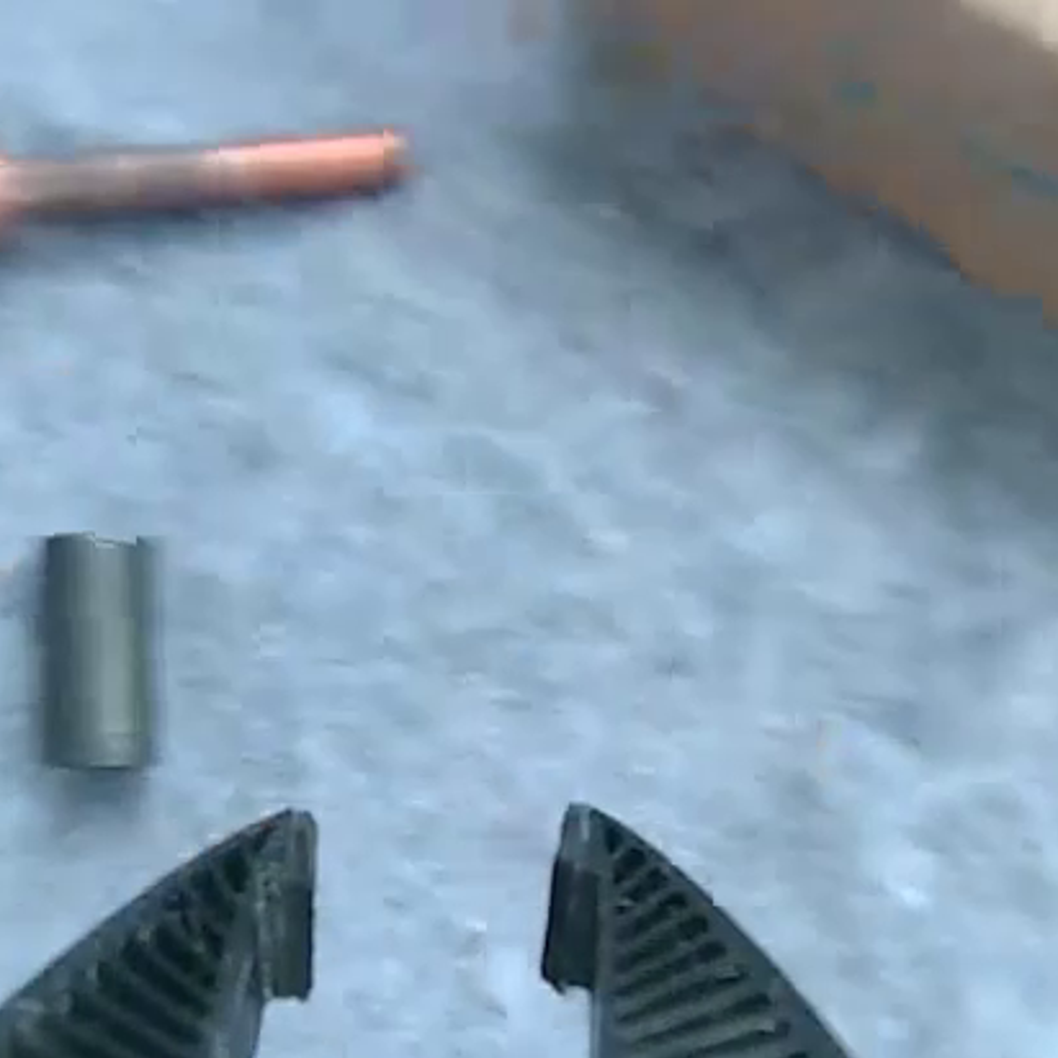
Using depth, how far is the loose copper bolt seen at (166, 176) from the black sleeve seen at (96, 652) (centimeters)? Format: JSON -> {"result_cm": 7}
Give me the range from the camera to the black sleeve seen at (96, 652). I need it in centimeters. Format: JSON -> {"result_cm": 17}
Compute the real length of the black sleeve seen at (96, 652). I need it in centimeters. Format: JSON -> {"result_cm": 3}
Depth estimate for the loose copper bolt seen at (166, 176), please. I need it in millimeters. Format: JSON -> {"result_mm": 180}
